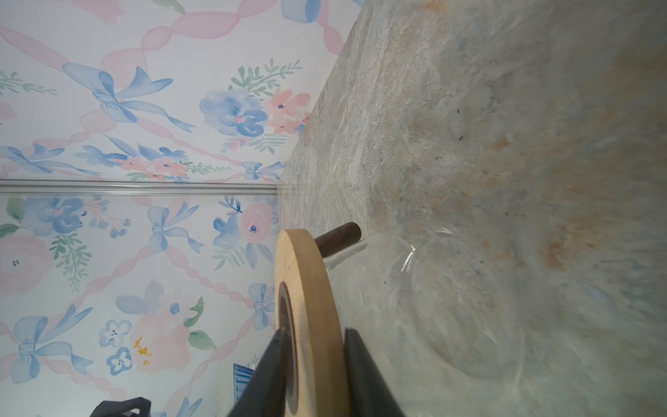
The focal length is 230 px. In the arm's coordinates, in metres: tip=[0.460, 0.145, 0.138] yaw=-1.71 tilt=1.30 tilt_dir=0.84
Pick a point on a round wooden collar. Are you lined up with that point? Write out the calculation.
Round wooden collar: at (320, 381)
Going straight down, the gripper lands at: (312, 341)
Gap right in the image ≈ 0.019 m
Gap up in the image ≈ -0.003 m
Image right, in the arm's axes = (cos(yaw), sin(yaw)) = (cos(-1.71), sin(-1.71)) = (-0.139, -0.990)
Image up, in the arm's axes = (-sin(yaw), cos(yaw)) = (0.990, -0.139)
Move = gap right × image right + gap up × image up = 0.019 × (-0.139, -0.990) + (-0.003) × (0.990, -0.139) = (-0.006, -0.018) m
Target = tip + move = (0.460, 0.145) + (-0.006, -0.018) = (0.454, 0.127) m
Distance to move = √((-0.006)² + (-0.018)²) = 0.019 m
Lined up (within 0.02 m)? 0.019 < 0.02, so yes
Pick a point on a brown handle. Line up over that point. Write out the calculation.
Brown handle: at (344, 236)
Going straight down, the gripper lands at: (312, 341)
Gap right in the image ≈ -0.119 m (measured parallel to the ground, though from here the point appears right of the landing spot)
Gap up in the image ≈ 0.038 m
Image right, in the arm's axes = (cos(yaw), sin(yaw)) = (cos(-1.71), sin(-1.71)) = (-0.139, -0.990)
Image up, in the arm's axes = (-sin(yaw), cos(yaw)) = (0.990, -0.139)
Move = gap right × image right + gap up × image up = -0.119 × (-0.139, -0.990) + 0.038 × (0.990, -0.139) = (0.054, 0.113) m
Target = tip + move = (0.460, 0.145) + (0.054, 0.113) = (0.514, 0.258) m
Distance to move = √(0.054² + 0.113²) = 0.125 m
Already lined up (within 0.02 m)? 0.125 ≥ 0.02, so no
